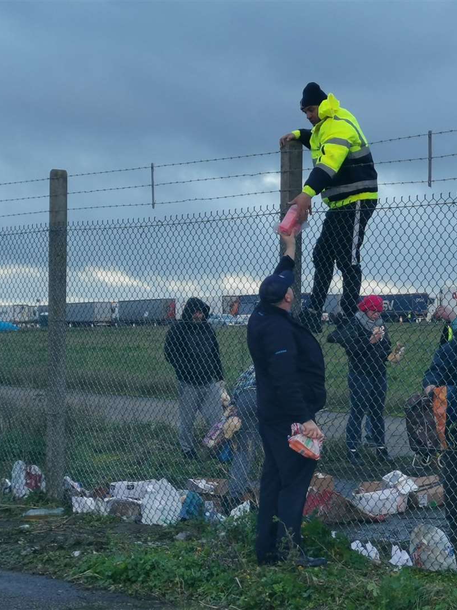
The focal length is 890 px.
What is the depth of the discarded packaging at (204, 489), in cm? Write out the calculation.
Edge pixels: (186, 488), (227, 488)
Real span ~ 31.5 cm
Span in the image = 227 - 186 = 41 px
Distance from the camera = focal length * real span / span in the image = 890 * 31.5 / 41 = 683.8 cm
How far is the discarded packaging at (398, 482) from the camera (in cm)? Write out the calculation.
Edge pixels: (385, 474), (414, 492)
Real span ~ 25.1 cm
Span in the image = sqrt((414 - 385)**2 + (492 - 474)**2) = 34 px
Distance from the camera = focal length * real span / span in the image = 890 * 25.1 / 34 = 657.0 cm
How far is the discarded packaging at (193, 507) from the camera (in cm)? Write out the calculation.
Edge pixels: (191, 490), (191, 520)
Real span ~ 21.9 cm
Span in the image = 520 - 490 = 30 px
Distance from the camera = focal length * real span / span in the image = 890 * 21.9 / 30 = 649.7 cm
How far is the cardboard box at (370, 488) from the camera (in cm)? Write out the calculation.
Edge pixels: (353, 492), (383, 488)
Real span ~ 22.8 cm
Span in the image = sqrt((383 - 353)**2 + (492 - 488)**2) = 30 px
Distance from the camera = focal length * real span / span in the image = 890 * 22.8 / 30 = 676.4 cm
